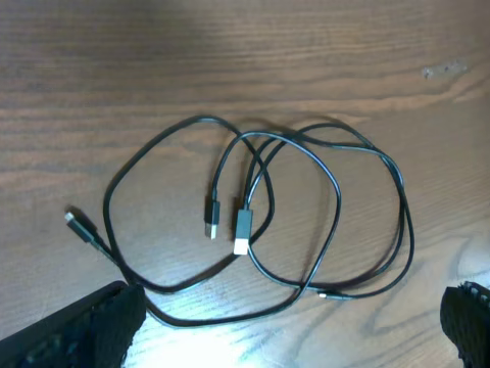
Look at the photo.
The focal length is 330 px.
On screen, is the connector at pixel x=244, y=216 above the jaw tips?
yes
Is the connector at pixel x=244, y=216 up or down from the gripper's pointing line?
down
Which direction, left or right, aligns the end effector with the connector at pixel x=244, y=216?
left
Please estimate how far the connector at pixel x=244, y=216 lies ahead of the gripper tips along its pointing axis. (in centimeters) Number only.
18.2
